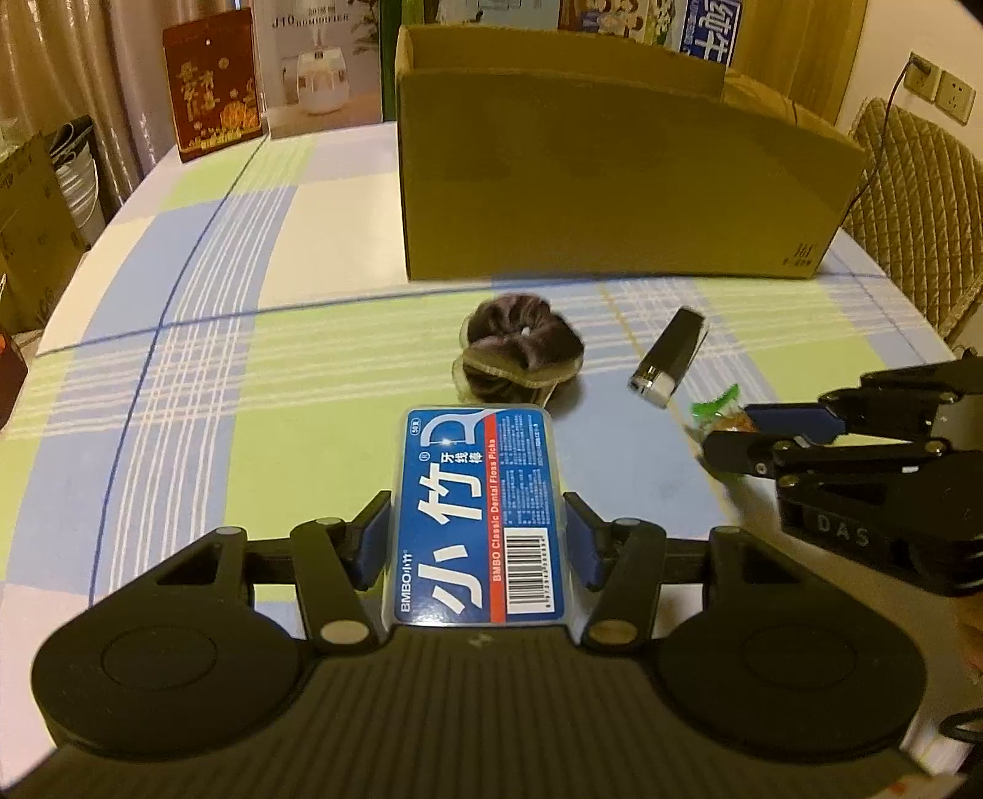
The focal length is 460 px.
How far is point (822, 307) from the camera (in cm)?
29.1
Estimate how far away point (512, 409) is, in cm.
15.8
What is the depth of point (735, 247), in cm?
27.7
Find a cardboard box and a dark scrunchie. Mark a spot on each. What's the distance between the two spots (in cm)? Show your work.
Cardboard box: pixel (551, 151), depth ≈ 21.2 cm
Dark scrunchie: pixel (523, 348), depth ≈ 19.1 cm
Gap in the image plane ≈ 10.7 cm
Depth gap = 21.2 - 19.1 = 2.1 cm
Straight-line distance = sqrt(gap in the image plane^2 + depth gap^2) = sqrt(10.7^2 + 2.1^2) = 10.9 cm
